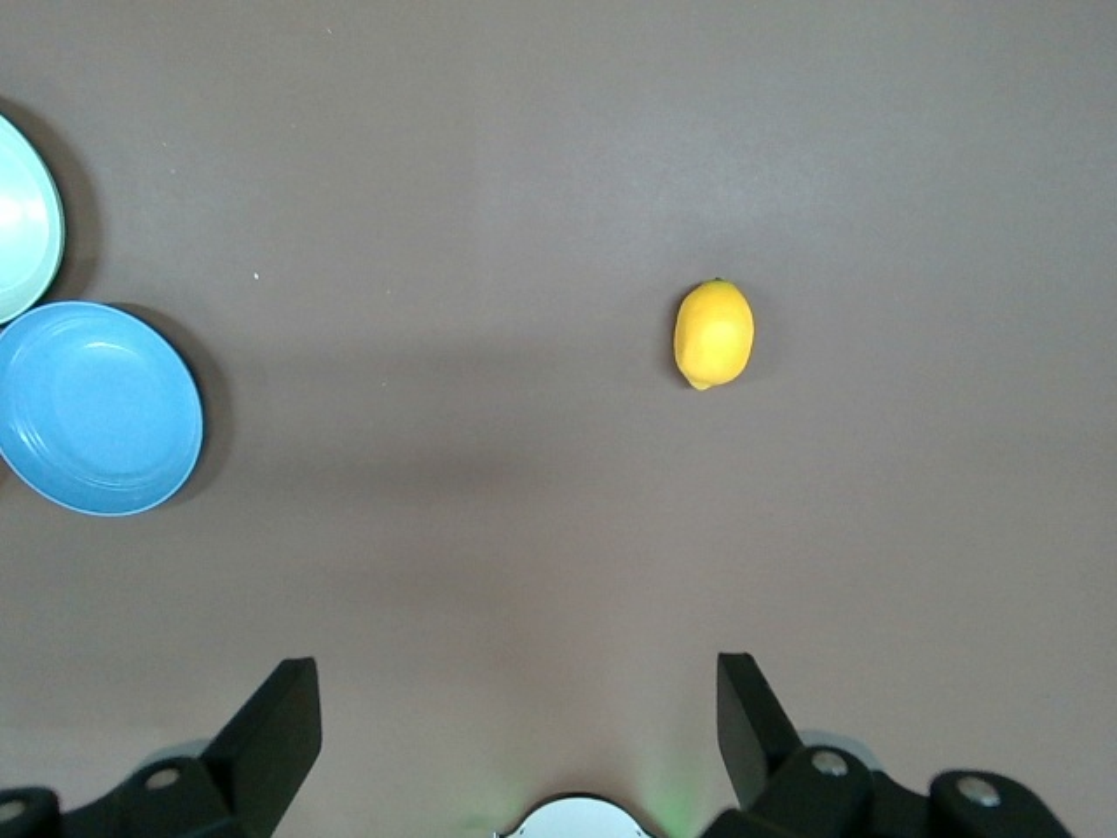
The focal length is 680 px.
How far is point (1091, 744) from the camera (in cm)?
68.3
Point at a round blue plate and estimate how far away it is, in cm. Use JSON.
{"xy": [32, 234], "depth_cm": 57.2}
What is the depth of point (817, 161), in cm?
55.4
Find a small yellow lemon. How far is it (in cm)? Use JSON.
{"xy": [716, 330], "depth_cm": 53.1}
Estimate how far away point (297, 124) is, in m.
0.560
